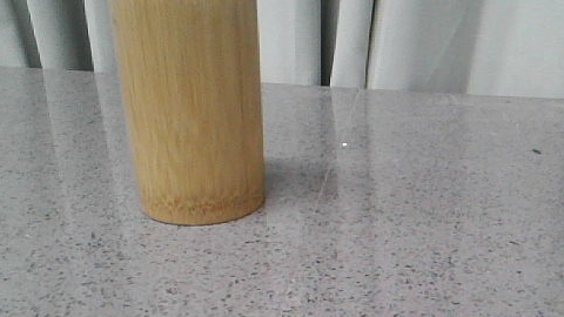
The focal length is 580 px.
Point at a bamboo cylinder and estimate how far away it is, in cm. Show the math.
Location: (189, 102)
Endpoints: (124, 106), (260, 98)
Span in the image = √((260 - 124)² + (106 - 98)²) = 136 px
True span ≈ 7.4 cm
Depth = focal length × true span / span in the image = 580 × 7.4 / 136 = 31.6 cm
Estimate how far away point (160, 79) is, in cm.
30.1
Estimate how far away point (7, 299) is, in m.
0.270
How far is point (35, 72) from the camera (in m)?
0.669
